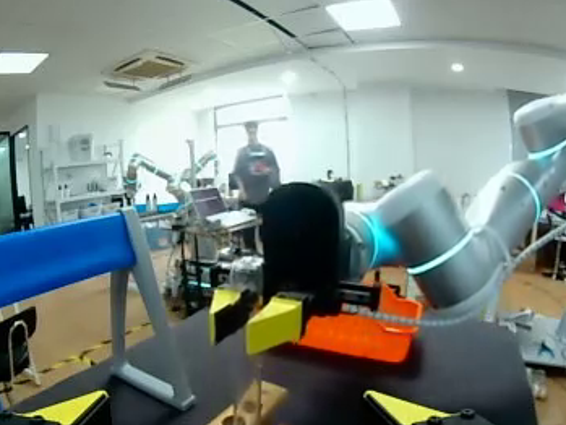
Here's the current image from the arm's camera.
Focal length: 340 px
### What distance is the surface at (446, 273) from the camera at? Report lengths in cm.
about 38.2 centimetres

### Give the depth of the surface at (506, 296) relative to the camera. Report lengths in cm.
about 281.3 centimetres

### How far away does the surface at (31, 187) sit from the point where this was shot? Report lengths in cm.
about 402.1 centimetres

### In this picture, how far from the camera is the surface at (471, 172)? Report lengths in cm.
about 459.0 centimetres

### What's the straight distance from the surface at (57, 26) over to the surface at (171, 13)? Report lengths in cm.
about 103.7 centimetres

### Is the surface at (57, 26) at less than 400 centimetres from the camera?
yes

